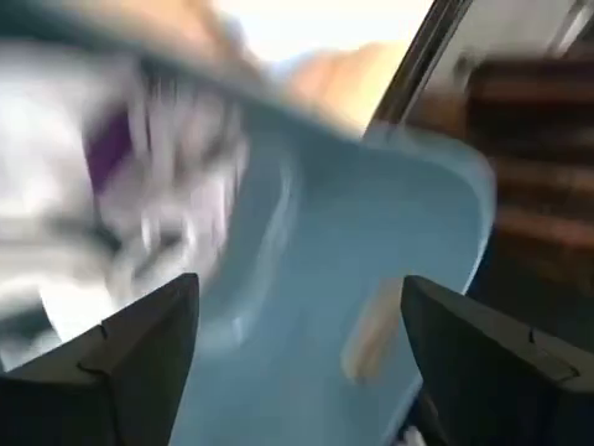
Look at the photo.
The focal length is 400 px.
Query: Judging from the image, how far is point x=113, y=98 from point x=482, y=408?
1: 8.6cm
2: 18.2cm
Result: 2
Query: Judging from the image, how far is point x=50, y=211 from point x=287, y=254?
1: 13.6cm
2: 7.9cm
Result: 1
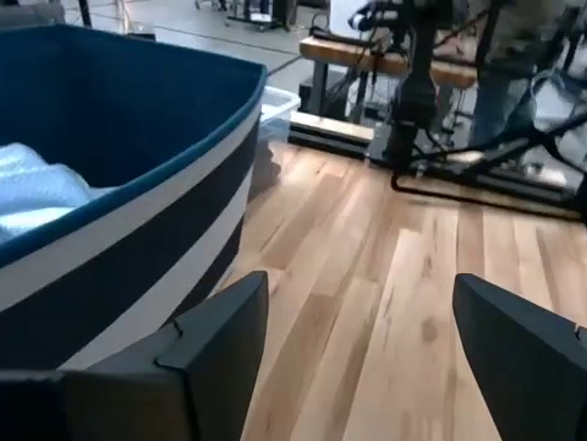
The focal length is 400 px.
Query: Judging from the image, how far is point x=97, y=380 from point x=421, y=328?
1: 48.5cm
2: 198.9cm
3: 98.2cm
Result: 1
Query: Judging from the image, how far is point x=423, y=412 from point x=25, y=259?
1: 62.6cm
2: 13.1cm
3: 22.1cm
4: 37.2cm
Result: 4
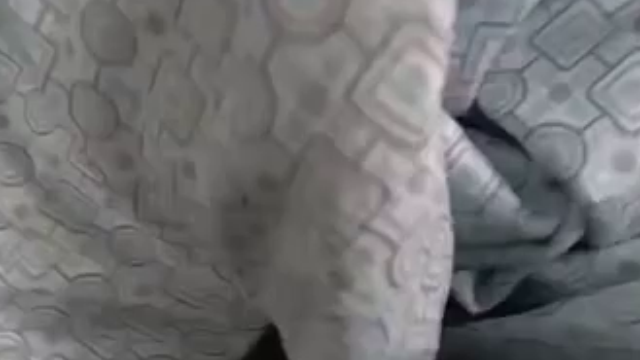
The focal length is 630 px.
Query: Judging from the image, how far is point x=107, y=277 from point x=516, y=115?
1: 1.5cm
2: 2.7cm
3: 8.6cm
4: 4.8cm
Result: 3
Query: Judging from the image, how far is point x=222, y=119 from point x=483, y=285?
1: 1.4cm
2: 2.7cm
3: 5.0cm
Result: 3
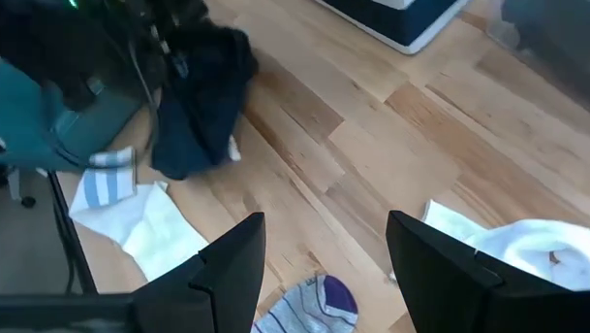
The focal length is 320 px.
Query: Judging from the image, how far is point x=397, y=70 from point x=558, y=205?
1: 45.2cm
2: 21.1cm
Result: 2
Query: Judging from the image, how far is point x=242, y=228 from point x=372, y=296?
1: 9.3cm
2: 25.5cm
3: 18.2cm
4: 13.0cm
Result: 2
